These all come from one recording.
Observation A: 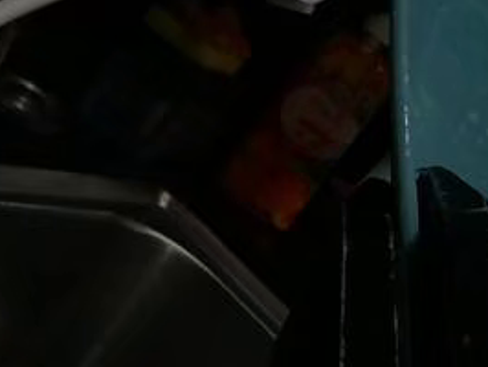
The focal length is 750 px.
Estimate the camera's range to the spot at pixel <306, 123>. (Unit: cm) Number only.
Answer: 71.2
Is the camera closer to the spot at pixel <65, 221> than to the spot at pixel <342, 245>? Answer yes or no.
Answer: No.
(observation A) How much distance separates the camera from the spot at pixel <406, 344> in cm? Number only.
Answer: 7.6
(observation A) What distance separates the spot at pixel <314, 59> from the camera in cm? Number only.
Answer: 70.3
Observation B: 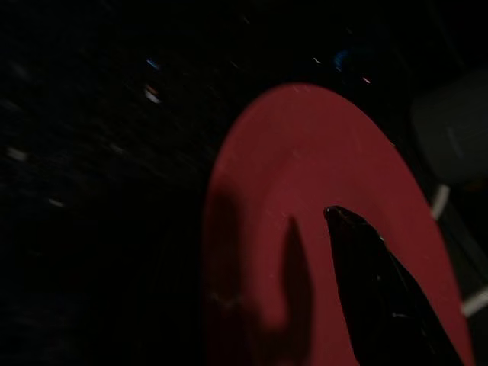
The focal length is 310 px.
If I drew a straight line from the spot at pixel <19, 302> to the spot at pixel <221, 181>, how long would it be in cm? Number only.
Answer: 6.9
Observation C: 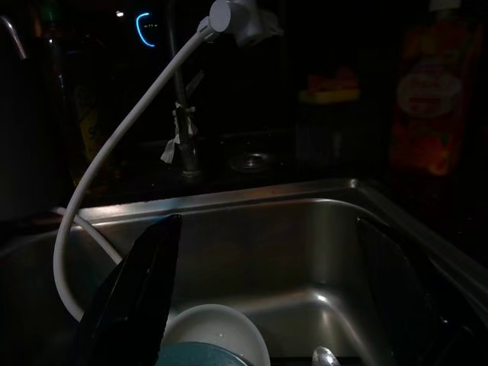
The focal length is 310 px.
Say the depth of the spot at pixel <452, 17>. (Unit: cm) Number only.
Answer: 38.8
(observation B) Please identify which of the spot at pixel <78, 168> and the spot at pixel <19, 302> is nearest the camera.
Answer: spot at pixel <19, 302>
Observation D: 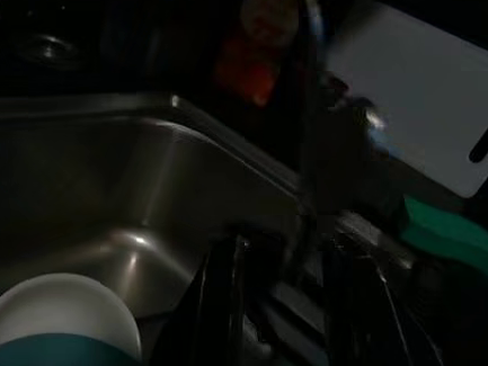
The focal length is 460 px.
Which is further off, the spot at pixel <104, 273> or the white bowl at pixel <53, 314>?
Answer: spot at pixel <104, 273>
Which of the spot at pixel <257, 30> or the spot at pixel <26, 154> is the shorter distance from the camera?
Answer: spot at pixel <26, 154>
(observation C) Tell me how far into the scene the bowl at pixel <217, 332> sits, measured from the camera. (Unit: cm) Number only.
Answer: 40.5
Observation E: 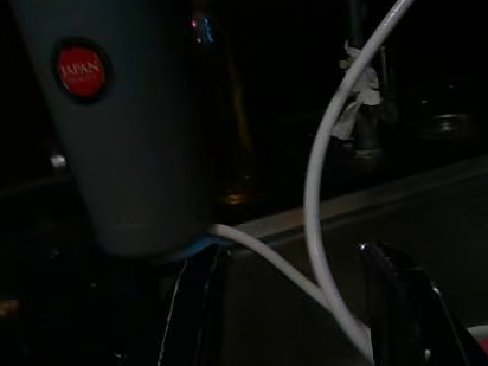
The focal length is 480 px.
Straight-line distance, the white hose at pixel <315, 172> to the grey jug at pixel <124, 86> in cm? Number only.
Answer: 15.3
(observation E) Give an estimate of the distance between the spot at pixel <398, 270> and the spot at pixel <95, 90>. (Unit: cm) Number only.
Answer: 30.6
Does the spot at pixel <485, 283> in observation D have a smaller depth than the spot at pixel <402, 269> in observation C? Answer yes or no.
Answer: No.
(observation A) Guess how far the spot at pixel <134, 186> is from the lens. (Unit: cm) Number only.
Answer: 66.0
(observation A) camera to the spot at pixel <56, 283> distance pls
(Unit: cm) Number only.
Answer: 60.2
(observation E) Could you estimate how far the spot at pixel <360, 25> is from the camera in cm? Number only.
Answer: 47.8
